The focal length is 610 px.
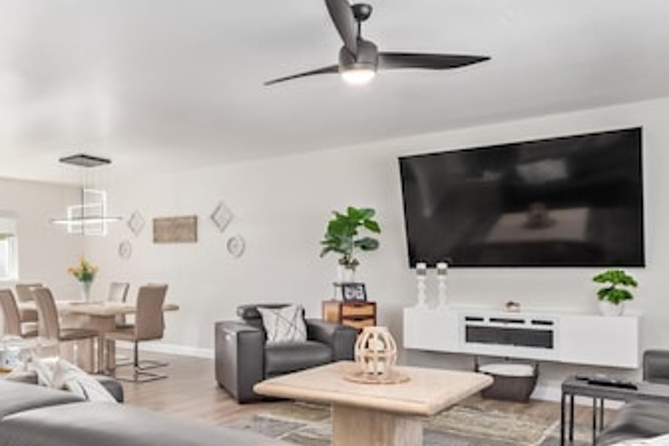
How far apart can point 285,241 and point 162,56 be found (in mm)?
3571

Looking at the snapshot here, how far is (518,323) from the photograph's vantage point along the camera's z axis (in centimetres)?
523

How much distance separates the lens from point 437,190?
5.79m

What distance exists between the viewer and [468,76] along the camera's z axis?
14.1 feet

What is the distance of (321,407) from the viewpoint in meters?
4.85

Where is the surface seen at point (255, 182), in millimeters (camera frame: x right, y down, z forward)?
(-960, -474, 7179)

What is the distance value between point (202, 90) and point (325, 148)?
2.45m

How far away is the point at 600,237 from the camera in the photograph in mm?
5177

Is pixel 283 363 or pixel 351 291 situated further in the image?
pixel 351 291

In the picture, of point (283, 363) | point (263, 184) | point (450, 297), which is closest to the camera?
point (283, 363)

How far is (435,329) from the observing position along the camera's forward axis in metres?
5.58

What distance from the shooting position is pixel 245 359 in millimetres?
4844

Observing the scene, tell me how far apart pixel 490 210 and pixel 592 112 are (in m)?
1.09

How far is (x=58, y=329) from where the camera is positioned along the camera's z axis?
568 centimetres

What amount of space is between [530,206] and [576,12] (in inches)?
90.6

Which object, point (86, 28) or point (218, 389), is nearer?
point (86, 28)

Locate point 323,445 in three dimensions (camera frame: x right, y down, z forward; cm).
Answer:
(-8, 142, 381)

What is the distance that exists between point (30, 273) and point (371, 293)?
486cm

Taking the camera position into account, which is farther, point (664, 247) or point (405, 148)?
point (405, 148)

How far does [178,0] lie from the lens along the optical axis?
2.86m

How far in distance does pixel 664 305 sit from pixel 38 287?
560 cm

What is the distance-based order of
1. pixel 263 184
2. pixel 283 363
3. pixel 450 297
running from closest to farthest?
pixel 283 363 < pixel 450 297 < pixel 263 184

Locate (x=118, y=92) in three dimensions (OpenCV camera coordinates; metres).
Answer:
(-1.57, -0.94, 4.27)
